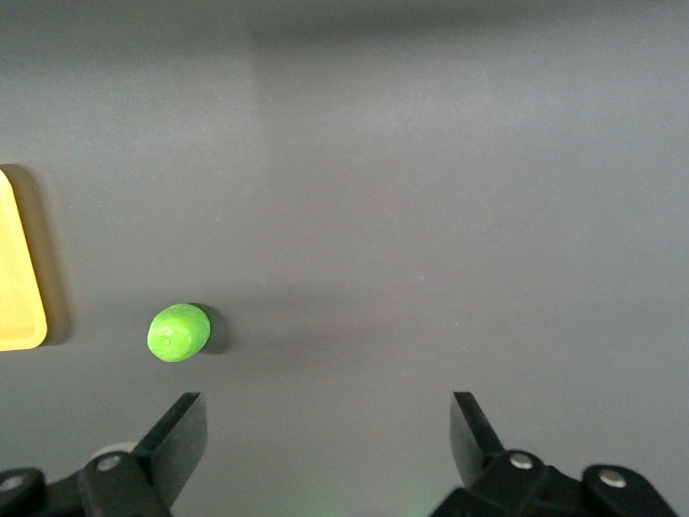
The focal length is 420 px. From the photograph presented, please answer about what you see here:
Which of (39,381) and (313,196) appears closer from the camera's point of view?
(313,196)

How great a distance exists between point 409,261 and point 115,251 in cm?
41.5

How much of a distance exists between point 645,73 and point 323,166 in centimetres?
42.0

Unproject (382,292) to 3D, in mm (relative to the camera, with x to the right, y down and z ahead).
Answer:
(50, 45, 588)

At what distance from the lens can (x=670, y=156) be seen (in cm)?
53.5

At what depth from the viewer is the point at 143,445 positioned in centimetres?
11.7

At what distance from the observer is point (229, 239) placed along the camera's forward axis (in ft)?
1.898

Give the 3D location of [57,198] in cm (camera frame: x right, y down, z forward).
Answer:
(-40.3, -8.6, 57.5)

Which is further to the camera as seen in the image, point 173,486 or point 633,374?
point 633,374

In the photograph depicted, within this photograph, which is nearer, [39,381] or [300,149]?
[300,149]

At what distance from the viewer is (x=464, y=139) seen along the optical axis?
1.770 feet

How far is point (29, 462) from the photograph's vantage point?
0.669 m

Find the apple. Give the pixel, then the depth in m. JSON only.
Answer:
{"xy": [177, 333], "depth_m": 0.540}

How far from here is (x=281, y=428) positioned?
640mm

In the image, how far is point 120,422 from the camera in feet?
2.126

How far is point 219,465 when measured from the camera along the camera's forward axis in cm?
65.9

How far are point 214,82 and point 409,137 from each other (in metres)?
0.262

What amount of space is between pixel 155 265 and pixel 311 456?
1.229 ft
